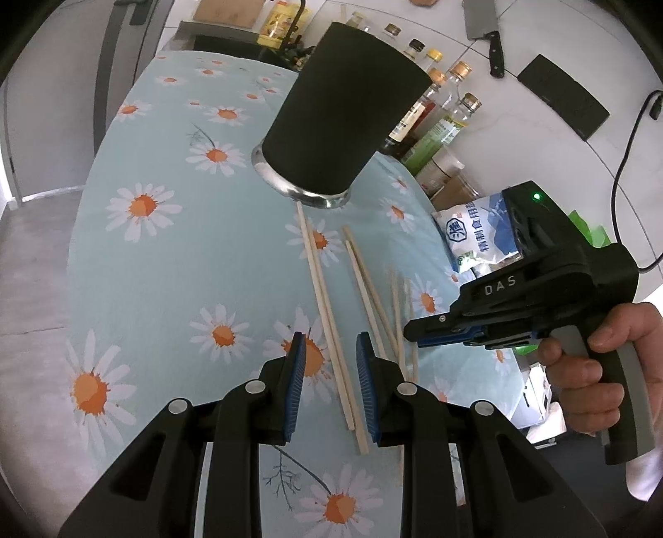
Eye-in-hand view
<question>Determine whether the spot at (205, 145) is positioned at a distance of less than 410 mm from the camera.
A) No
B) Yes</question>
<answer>B)</answer>
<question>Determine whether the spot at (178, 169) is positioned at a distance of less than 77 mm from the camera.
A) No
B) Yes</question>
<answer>A)</answer>
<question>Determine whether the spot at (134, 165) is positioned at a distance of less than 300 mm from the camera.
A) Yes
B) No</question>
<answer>A)</answer>
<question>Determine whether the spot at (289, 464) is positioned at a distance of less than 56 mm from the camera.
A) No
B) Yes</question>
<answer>A)</answer>
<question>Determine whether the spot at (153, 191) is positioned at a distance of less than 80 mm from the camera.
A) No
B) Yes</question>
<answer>A)</answer>
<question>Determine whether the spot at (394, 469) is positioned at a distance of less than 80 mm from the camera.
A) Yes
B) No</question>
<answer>B)</answer>
